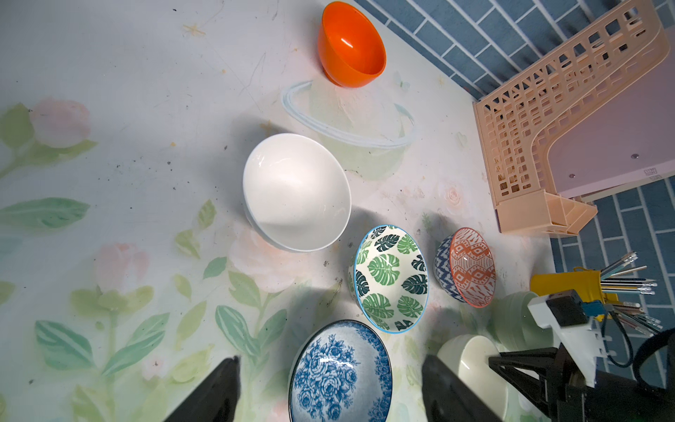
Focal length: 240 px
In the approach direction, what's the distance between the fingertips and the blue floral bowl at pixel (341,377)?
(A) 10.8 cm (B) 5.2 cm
(A)

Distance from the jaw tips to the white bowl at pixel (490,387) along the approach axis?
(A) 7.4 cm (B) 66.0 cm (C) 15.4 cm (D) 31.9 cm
(C)

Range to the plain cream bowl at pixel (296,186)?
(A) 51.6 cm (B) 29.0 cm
(B)

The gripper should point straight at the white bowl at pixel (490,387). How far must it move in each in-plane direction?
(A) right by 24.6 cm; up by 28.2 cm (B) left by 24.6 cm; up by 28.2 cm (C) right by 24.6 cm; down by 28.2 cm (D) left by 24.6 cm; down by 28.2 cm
(C)

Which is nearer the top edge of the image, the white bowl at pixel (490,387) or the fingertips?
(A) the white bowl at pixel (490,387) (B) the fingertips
(B)

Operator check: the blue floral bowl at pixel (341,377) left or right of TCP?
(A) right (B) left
(A)

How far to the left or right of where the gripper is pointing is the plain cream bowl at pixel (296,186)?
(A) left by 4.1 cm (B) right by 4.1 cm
(A)

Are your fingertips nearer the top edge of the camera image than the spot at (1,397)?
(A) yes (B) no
(A)

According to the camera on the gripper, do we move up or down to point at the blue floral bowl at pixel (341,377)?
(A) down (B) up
(A)

